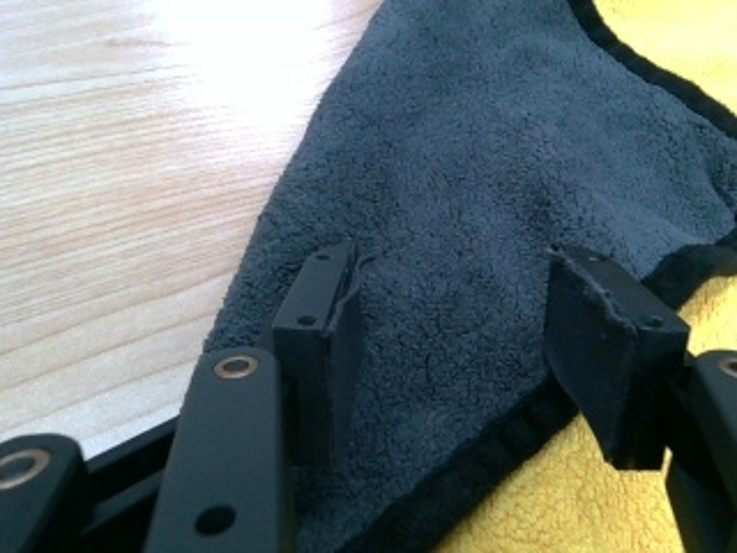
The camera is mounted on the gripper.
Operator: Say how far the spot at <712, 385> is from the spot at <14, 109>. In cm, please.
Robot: 18.2 cm
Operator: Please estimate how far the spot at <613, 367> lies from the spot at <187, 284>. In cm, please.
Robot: 9.6 cm
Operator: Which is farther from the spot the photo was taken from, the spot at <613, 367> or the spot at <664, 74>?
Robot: the spot at <664, 74>
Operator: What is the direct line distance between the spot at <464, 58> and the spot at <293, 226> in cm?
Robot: 9.2 cm
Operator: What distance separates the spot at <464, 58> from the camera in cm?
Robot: 16.2 cm
